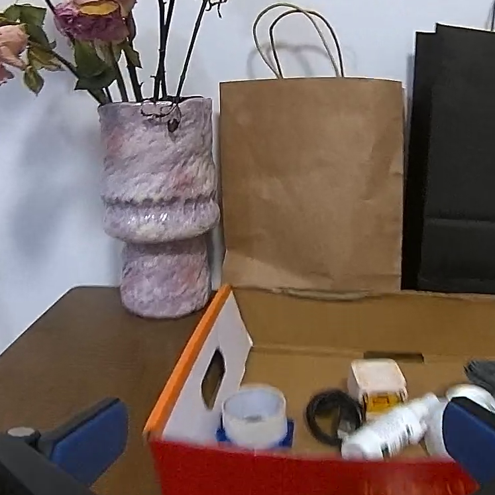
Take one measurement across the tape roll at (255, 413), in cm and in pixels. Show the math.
Physical size: about 4.5 cm
Edge pixels: (220, 417), (287, 417)
Apparent size = 287 - 220 = 67 px
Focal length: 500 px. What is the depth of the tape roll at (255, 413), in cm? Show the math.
Distance from the camera = focal length * physical size / apparent size = 500 * 4.5 / 67 = 33.6 cm
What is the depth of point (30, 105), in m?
0.587
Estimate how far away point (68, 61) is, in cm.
44.8
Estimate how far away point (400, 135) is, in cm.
52.4
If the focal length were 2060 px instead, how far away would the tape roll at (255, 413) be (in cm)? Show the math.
Distance from the camera = focal length * physical size / apparent size = 2060 * 4.5 / 67 = 138.4 cm
